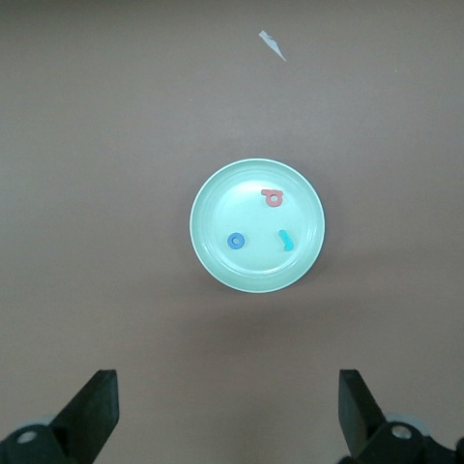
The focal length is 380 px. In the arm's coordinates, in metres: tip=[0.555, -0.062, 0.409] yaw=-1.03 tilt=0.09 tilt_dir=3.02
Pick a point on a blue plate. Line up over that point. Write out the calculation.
Blue plate: pixel (257, 222)
Going straight down, the gripper lands at: (260, 235)
Error right in the picture ≈ -0.004 m
Error up in the picture ≈ 0.019 m
Picture right, in the arm's axes = (cos(yaw), sin(yaw)) = (cos(-1.03), sin(-1.03)) = (0.515, -0.857)
Picture up, in the arm's axes = (-sin(yaw), cos(yaw)) = (0.857, 0.515)
Move = error right × picture right + error up × picture up = -0.004 × (0.515, -0.857) + 0.019 × (0.857, 0.515) = (0.014, 0.013) m
Goal = tip + move = (0.555, -0.062) + (0.014, 0.013) = (0.569, -0.049) m
Distance to move = √(0.014² + 0.013²) = 0.019 m
Already lined up (within 0.02 m)? 0.019 < 0.02, so yes
